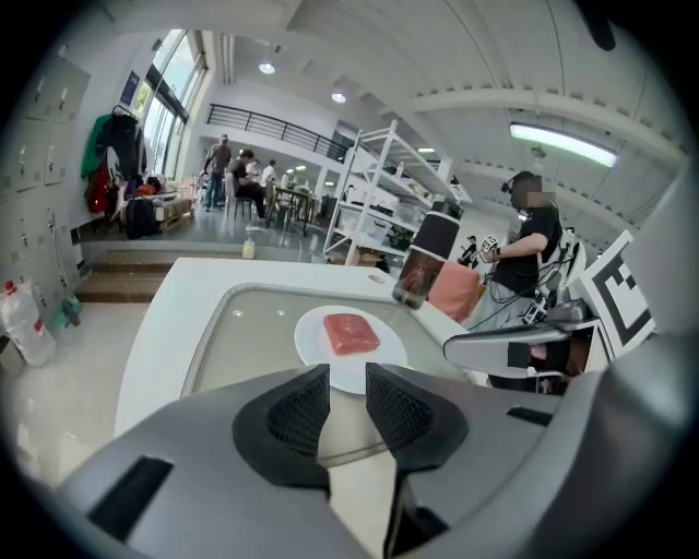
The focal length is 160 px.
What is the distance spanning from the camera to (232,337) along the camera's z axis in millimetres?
161

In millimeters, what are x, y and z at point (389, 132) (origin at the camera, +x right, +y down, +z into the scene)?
(406, -1490, 1286)

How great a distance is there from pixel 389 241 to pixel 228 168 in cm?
291.8

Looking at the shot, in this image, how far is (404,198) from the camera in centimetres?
220.9

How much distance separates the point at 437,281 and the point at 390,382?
1.330 m

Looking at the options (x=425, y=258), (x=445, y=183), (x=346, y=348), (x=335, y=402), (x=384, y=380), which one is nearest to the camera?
(x=384, y=380)

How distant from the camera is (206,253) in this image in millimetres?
1494

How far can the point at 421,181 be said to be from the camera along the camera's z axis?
236.4 centimetres

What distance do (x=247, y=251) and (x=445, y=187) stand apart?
112.06 inches

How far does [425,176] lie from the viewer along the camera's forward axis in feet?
6.756

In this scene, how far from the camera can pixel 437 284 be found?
1225mm

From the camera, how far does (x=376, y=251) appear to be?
89.17 inches

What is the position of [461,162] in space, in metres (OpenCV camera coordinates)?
(2.355, -2.507, 2.594)

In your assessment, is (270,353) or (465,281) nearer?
(270,353)

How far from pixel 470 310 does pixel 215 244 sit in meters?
2.599

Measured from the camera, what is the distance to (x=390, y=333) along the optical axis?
261mm

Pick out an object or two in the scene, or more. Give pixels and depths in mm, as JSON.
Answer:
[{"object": "meat", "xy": [350, 333], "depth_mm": 203}]

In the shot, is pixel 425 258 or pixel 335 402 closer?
pixel 335 402
